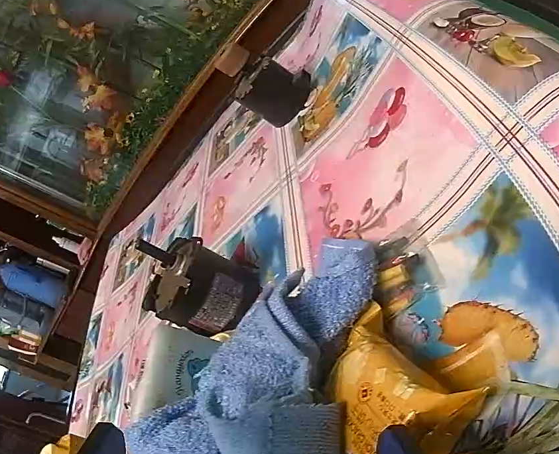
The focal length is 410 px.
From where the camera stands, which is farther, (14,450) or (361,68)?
(14,450)

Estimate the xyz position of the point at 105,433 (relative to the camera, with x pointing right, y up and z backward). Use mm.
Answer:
(-44, -51, -87)

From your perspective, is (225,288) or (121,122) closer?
(225,288)

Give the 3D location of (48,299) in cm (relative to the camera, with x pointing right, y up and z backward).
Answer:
(-110.3, -30.2, -170.6)

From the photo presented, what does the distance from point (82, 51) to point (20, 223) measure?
870 millimetres

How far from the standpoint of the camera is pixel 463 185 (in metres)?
0.17

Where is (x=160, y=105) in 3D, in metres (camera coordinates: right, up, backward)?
(-0.397, 0.440, -1.343)

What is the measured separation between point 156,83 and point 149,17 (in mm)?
243

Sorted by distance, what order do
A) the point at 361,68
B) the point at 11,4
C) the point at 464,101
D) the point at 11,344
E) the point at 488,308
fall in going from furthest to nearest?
the point at 11,344
the point at 11,4
the point at 361,68
the point at 464,101
the point at 488,308

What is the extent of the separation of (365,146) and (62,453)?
47.1 cm

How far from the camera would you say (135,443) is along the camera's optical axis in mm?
161

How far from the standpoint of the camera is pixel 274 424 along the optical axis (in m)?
0.13

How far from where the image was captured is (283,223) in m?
0.30

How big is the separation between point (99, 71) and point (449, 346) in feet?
4.62

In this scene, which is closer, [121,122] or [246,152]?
[246,152]

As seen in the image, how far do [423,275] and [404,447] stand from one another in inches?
3.75

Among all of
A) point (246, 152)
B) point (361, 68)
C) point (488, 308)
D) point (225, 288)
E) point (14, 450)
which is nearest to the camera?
point (488, 308)

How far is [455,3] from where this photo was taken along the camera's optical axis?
228mm

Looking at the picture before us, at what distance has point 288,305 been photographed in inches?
6.78

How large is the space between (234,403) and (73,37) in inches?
54.66

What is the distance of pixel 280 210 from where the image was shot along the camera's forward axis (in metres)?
0.32

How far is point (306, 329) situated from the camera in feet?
0.55

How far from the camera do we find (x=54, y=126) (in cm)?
133.4
